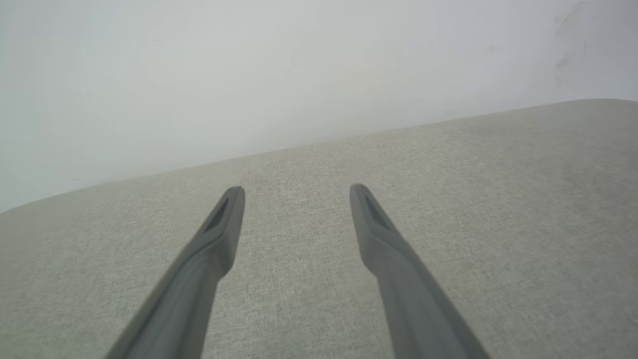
Pixel (501, 146) vs pixel (225, 296), which is nearer the lens? Pixel (225, 296)
What's the spatial distance between pixel (225, 296) and pixel (118, 133)? A rough figure will do. 50 cm
Which one's further back, pixel (373, 300) or pixel (438, 307)? Pixel (373, 300)
Depth reading at pixel (494, 146)? A rough figure will do. 33 cm
What depth does the camera see pixel (433, 64) at? A rough figure will do. 55 cm
Compute the depth of pixel (118, 133) in camera coordinates. A rough figure will do. 51 cm
how far between pixel (373, 300) and pixel (494, 146)
A rough figure will do. 26 cm
